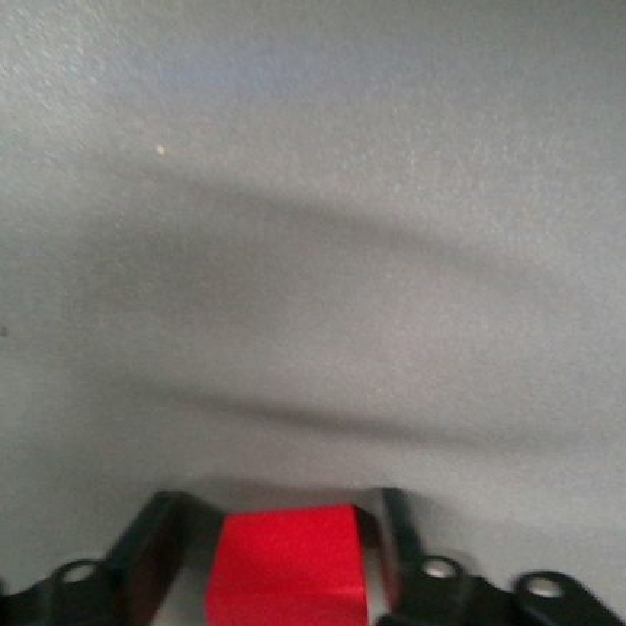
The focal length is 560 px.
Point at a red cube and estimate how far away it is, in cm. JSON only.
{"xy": [288, 590], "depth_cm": 12.2}
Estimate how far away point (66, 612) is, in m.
0.099
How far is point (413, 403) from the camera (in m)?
0.148
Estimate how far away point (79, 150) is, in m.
0.135
